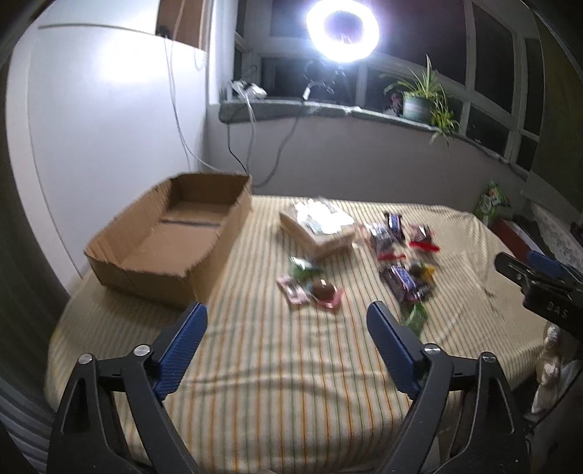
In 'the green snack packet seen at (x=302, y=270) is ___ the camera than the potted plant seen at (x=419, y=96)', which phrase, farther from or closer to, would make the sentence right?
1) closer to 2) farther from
1) closer to
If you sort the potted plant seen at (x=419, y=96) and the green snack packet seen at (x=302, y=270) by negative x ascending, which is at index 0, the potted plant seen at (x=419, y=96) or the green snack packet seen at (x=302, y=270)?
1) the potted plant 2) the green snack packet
1) the potted plant
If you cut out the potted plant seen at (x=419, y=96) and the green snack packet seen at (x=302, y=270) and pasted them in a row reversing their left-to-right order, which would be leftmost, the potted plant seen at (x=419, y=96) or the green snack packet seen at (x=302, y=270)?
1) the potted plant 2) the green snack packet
1) the potted plant
